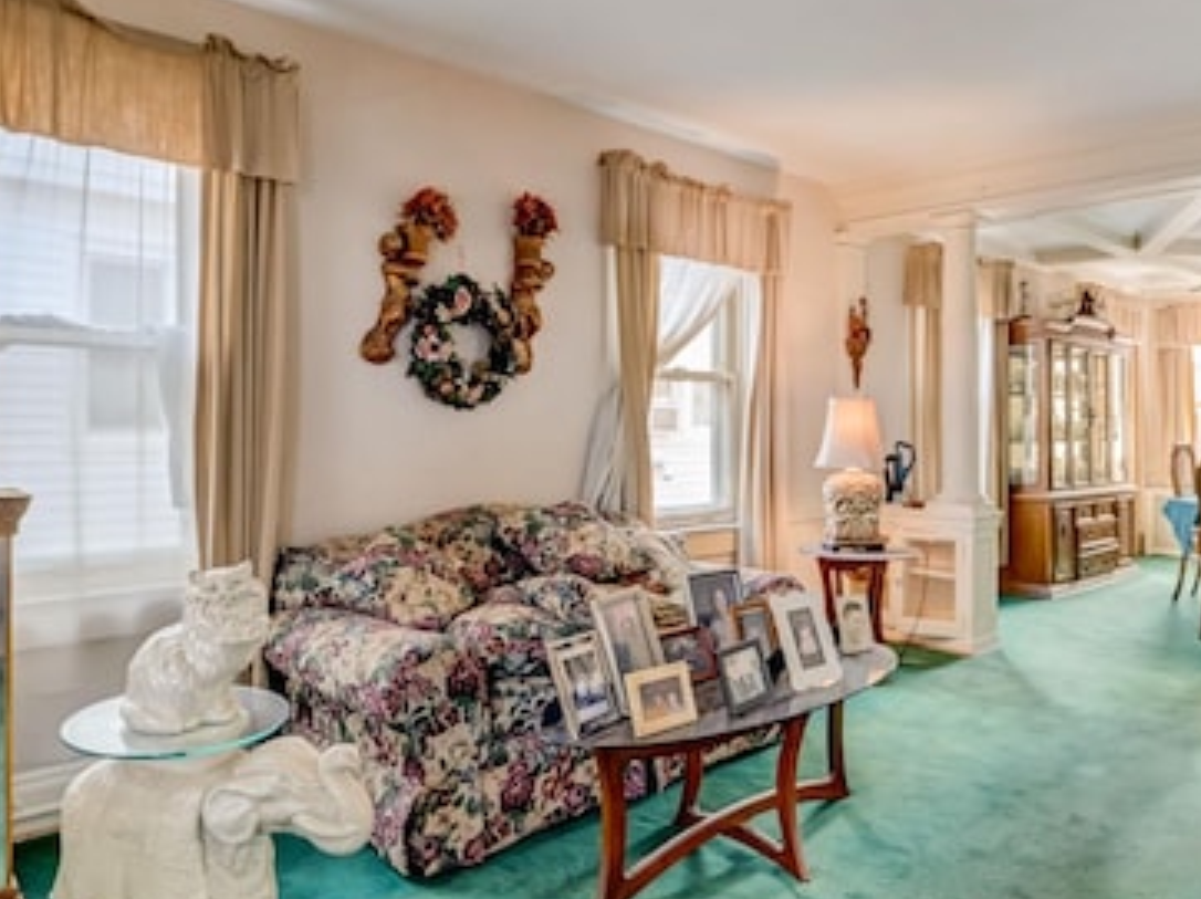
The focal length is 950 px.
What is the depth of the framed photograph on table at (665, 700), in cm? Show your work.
Edges: (627, 710), (694, 692)
Actual size ≈ 16.9 cm
Apparent size = √((694 - 627)² + (710 - 692)²) = 69 px
Depth = focal length × actual size / apparent size = 950 × 16.9 / 69 = 232.7 cm
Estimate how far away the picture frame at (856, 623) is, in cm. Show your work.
Edges: (848, 592), (860, 654)
Actual size ≈ 21.4 cm
Apparent size = √((860 - 848)² + (654 - 592)²) = 63 px
Depth = focal length × actual size / apparent size = 950 × 21.4 / 63 = 322.7 cm
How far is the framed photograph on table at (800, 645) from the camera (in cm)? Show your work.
Edges: (791, 588), (817, 689)
Actual size ≈ 28.9 cm
Apparent size = √((817 - 791)² + (689 - 588)²) = 104 px
Depth = focal length × actual size / apparent size = 950 × 28.9 / 104 = 264.0 cm
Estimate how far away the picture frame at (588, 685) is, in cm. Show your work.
Edges: (571, 634), (594, 731)
Actual size ≈ 24.1 cm
Apparent size = √((594 - 571)² + (731 - 634)²) = 100 px
Depth = focal length × actual size / apparent size = 950 × 24.1 / 100 = 228.9 cm
